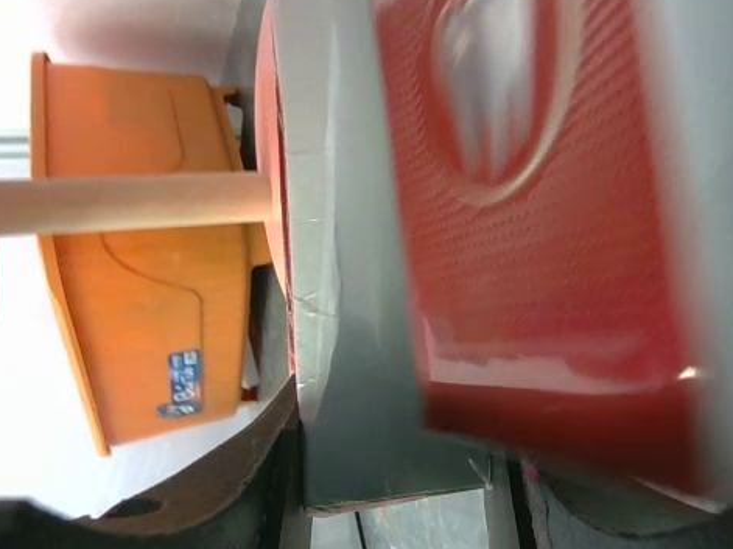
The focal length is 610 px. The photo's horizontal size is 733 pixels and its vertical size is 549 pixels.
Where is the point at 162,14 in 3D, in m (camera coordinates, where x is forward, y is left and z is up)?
(0.562, 0.179, 0.230)

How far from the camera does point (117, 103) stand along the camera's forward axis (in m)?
0.530

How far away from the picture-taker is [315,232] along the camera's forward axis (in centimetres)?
11.3

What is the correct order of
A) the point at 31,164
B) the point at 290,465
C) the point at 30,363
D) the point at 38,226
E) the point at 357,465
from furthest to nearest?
the point at 30,363
the point at 31,164
the point at 38,226
the point at 357,465
the point at 290,465

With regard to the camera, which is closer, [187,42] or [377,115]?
[377,115]

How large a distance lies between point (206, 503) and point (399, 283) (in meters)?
0.051

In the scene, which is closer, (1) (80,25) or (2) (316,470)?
(2) (316,470)

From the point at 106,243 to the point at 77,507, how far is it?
0.481 meters

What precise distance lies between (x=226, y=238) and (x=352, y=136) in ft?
1.317

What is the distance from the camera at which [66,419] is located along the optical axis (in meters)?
0.786

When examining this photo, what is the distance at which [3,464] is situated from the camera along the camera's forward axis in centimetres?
75.8

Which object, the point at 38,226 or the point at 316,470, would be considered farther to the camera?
the point at 38,226

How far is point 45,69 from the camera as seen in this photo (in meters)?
0.537

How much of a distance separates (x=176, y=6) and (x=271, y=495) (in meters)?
0.564

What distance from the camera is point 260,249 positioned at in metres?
0.517

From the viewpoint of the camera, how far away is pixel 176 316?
1.714 feet

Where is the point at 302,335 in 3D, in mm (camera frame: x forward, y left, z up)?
(112, 11, -11)

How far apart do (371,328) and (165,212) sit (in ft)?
0.896

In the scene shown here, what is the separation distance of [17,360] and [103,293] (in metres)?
0.399

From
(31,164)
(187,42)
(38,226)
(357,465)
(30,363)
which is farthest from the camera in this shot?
(30,363)

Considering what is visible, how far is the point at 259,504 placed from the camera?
7.3 cm

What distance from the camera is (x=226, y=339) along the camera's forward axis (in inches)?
22.78

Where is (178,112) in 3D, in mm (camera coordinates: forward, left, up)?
(548, 163, 140)
